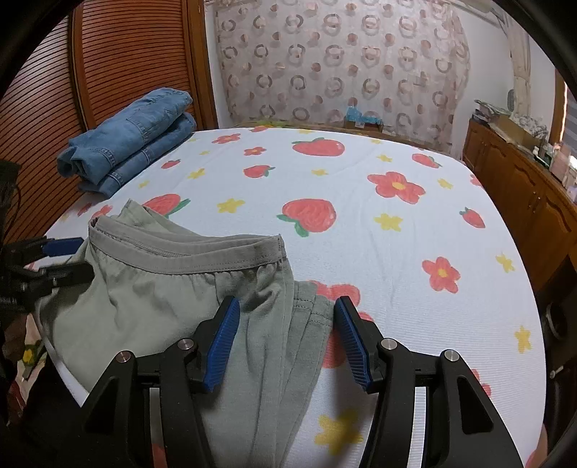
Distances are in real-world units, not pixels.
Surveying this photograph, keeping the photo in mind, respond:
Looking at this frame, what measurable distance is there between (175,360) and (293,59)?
2.181 m

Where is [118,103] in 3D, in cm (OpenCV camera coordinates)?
(-71.1, -61.0, 60.7)

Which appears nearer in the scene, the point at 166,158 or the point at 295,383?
the point at 295,383

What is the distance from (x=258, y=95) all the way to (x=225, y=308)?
2251 mm

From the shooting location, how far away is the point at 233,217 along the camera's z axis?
20.0 centimetres

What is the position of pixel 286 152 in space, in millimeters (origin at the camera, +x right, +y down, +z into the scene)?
(2, -133, 300)

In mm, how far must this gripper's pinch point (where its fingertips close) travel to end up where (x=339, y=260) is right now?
54

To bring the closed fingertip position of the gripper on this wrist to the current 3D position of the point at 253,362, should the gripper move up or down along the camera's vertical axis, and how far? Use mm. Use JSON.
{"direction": "down", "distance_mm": 21}

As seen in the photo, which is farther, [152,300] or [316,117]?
[316,117]

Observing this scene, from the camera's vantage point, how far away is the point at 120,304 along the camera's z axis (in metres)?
0.119

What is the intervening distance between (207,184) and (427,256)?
0.788ft

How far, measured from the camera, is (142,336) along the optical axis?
4.09 inches

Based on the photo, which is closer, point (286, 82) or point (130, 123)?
point (130, 123)

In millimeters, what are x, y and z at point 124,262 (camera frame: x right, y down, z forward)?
(-123, 12, 140)

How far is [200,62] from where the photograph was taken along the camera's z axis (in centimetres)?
97.4

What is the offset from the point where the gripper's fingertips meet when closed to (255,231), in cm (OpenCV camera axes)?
(-2.6, -5.0, 5.6)

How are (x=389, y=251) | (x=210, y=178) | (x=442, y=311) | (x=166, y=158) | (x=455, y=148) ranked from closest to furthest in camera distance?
(x=442, y=311) → (x=389, y=251) → (x=210, y=178) → (x=166, y=158) → (x=455, y=148)

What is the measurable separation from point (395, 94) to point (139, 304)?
211.5 cm

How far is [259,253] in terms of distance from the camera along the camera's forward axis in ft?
0.432

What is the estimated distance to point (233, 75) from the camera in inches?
65.97

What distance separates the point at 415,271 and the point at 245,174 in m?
0.211

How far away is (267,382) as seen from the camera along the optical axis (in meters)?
0.094

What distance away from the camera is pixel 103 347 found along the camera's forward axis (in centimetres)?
9.6

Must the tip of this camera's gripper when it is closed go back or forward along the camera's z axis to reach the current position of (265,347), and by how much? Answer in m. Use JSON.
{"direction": "back", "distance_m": 0.024}

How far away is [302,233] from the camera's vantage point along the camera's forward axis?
180 mm

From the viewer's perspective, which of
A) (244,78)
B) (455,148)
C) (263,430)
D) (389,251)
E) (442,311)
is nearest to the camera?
(263,430)
